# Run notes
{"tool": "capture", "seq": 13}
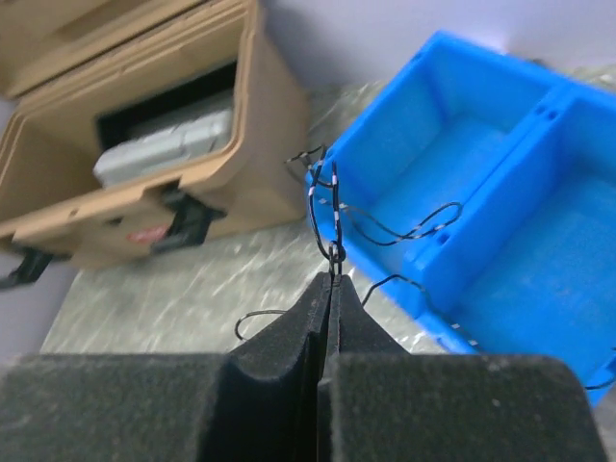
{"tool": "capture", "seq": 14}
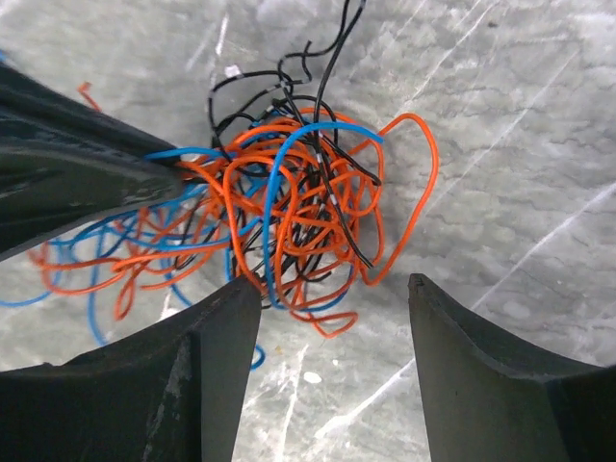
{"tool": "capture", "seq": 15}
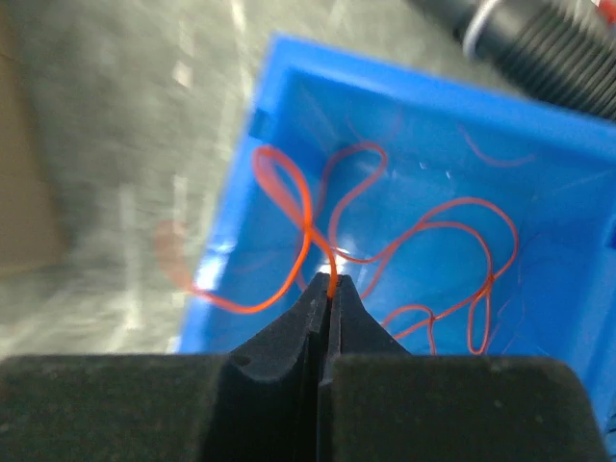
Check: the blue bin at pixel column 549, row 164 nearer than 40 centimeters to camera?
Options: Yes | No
Yes
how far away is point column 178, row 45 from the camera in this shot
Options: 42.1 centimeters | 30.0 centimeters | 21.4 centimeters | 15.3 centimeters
30.0 centimeters
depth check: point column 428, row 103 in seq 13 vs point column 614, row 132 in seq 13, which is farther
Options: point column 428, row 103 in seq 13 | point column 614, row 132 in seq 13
point column 428, row 103 in seq 13
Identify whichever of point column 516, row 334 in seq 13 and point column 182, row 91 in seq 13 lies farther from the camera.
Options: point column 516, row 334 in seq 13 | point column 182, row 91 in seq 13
point column 182, row 91 in seq 13
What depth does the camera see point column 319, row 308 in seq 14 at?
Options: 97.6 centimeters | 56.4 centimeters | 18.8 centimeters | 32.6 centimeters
18.8 centimeters
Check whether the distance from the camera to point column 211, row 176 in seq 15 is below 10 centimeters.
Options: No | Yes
No
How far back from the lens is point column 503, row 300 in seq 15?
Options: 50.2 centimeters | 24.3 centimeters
24.3 centimeters
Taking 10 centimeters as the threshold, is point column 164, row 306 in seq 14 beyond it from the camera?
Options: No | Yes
Yes
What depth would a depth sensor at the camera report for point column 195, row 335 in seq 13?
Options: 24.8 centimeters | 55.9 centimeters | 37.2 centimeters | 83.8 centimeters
55.9 centimeters
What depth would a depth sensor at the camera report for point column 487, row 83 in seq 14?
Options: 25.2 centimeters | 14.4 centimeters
14.4 centimeters
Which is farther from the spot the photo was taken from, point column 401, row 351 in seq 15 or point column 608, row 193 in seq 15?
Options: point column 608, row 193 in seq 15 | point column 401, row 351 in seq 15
point column 608, row 193 in seq 15
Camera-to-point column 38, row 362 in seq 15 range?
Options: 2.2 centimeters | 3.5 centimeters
3.5 centimeters
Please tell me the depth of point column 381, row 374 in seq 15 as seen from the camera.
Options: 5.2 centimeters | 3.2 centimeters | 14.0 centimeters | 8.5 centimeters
3.2 centimeters
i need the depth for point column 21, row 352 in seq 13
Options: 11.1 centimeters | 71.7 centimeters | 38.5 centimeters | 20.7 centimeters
71.7 centimeters
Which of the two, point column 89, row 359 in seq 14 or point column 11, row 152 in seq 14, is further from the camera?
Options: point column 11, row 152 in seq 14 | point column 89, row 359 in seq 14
point column 11, row 152 in seq 14
